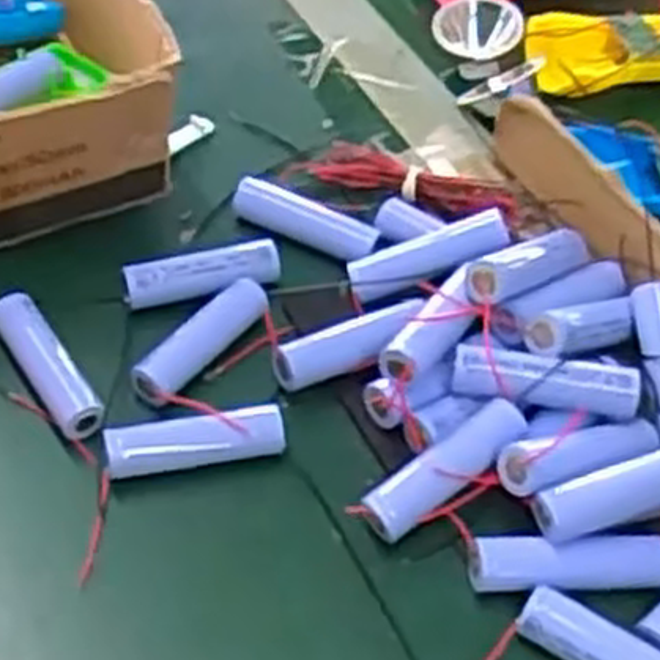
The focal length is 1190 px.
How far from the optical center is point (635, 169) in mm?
579

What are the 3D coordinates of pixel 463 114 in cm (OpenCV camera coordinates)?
(6.4, -10.5, 58.8)

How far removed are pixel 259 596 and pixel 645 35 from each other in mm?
376

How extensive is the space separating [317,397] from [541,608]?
0.386 ft

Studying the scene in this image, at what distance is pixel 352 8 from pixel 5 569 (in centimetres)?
37.5

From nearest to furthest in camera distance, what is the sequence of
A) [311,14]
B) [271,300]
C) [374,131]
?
[271,300], [374,131], [311,14]

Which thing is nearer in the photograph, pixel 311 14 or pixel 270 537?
pixel 270 537

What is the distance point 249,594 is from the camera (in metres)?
0.41

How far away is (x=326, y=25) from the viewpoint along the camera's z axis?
639mm

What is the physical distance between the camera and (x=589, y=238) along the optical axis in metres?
0.52

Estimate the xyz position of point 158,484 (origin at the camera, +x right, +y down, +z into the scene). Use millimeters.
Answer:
(-64, 57, 440)

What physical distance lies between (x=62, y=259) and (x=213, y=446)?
12.0 centimetres

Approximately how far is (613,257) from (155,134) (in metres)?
0.20

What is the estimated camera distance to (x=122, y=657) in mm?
391

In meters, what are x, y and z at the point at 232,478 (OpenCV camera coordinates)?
(-0.037, 0.055, 0.446)

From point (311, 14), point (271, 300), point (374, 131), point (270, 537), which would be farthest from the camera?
point (311, 14)

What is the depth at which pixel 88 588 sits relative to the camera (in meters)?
0.41

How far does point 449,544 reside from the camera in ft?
1.43

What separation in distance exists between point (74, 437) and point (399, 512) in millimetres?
122

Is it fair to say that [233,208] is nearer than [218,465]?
No

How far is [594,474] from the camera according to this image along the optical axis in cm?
42.5

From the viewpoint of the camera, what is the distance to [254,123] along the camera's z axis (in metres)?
0.58
